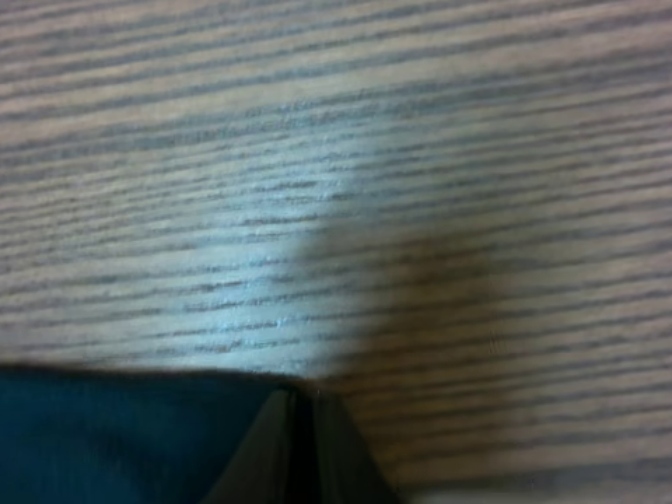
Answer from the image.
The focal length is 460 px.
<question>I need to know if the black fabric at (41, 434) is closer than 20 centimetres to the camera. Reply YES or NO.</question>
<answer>YES.</answer>
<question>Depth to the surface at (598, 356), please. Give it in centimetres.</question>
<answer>9.9 centimetres from the camera.</answer>
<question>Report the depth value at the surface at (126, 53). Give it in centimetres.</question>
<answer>Roughly 10.3 centimetres.</answer>
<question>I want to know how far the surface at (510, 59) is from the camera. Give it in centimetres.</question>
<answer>10.1 centimetres or so.</answer>
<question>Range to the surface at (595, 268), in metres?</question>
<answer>Looks like 0.099 metres.</answer>
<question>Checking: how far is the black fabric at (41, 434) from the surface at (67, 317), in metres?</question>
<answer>Estimated: 0.028 metres.</answer>
